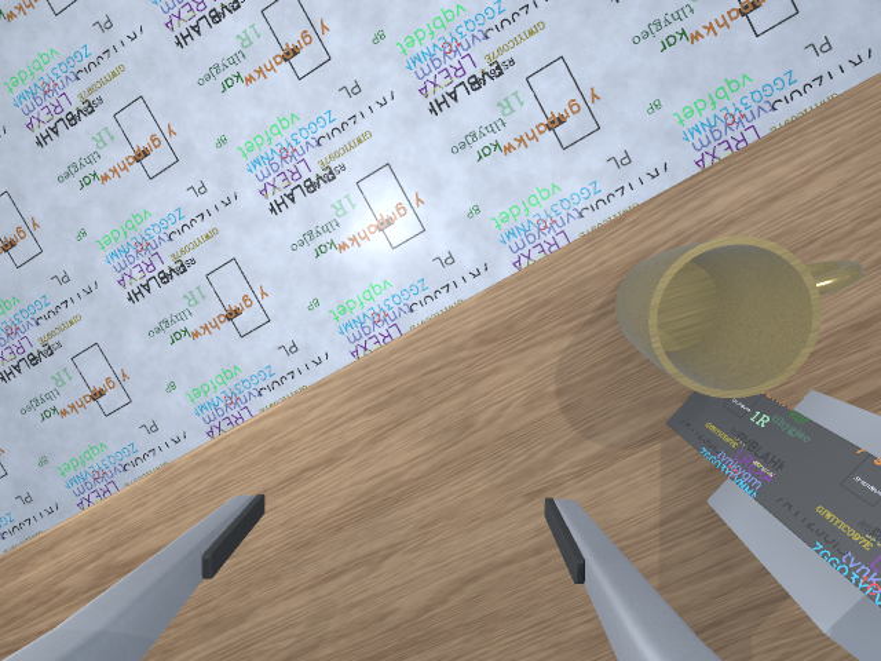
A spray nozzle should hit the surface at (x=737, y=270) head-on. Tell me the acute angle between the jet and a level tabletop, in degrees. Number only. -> 3
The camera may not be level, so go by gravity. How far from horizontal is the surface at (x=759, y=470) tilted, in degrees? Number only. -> 71
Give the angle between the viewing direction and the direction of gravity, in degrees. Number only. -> 10
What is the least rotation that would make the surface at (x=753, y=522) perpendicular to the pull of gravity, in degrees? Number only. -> 90
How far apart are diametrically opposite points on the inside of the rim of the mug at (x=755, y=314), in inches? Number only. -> 2.9
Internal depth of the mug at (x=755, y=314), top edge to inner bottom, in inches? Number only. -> 3.7
